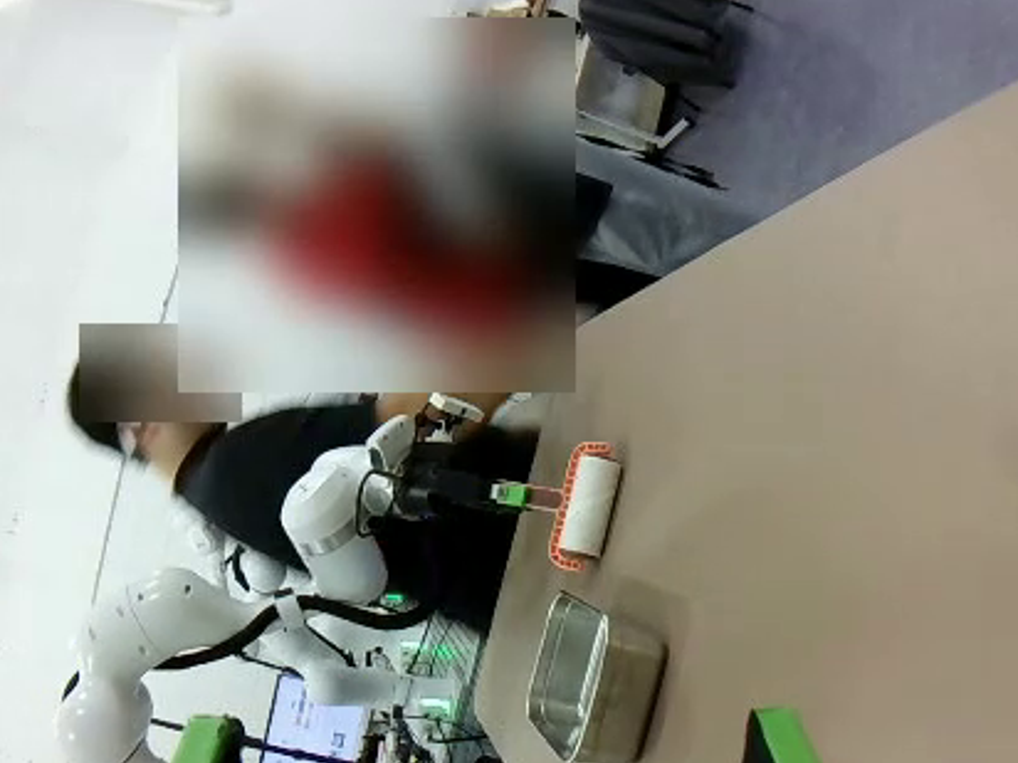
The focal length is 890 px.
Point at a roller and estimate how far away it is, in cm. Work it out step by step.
Position in the image: (591, 470)
Opposite edges: (571, 568), (601, 443)
Size in pixels = sqrt((601 - 571)^2 + (568 - 443)^2) = 129 px
True size ≈ 13.5 cm
Depth = focal length * true size / size in pixels = 890 * 13.5 / 129 = 93.1 cm
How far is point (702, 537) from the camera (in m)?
0.693
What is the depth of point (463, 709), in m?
2.184
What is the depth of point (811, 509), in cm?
54.1
